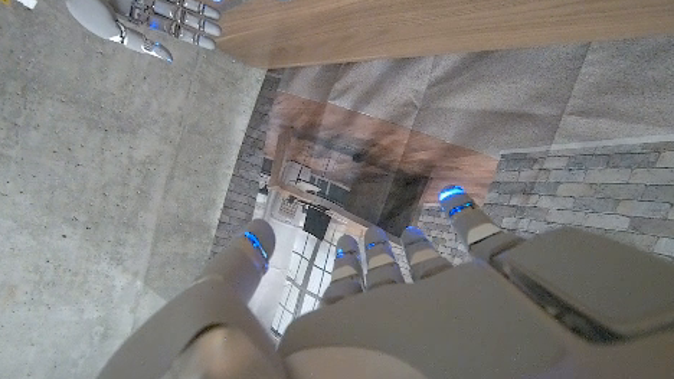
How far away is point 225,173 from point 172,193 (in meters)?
0.174

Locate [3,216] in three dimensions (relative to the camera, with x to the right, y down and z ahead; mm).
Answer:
(-781, 58, 654)

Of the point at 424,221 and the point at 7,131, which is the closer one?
the point at 424,221

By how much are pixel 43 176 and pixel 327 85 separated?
28.27 inches

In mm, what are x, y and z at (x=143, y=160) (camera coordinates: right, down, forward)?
(-546, -74, 839)

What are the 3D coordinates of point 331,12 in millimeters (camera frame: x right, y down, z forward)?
(-12, -267, 542)

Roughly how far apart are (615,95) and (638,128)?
0.045 m

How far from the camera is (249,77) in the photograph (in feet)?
3.316

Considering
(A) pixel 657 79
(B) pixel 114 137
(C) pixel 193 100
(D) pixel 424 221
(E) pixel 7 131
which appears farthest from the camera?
(C) pixel 193 100

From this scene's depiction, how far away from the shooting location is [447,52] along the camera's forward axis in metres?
0.570

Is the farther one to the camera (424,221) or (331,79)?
(331,79)

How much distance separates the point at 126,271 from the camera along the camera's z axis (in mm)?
854

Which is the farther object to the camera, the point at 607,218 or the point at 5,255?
the point at 5,255

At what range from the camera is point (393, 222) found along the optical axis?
609mm

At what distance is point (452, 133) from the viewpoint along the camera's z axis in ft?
1.874

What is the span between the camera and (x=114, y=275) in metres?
0.834

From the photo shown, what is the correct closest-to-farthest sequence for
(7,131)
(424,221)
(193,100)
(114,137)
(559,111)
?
(559,111)
(424,221)
(7,131)
(114,137)
(193,100)

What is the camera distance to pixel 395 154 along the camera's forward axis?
0.639m

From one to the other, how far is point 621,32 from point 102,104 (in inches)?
38.54

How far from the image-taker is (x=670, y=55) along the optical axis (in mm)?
419

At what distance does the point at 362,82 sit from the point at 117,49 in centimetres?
62.1

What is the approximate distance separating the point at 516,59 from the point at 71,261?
1.057 m

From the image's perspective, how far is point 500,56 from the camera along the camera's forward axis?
539 millimetres
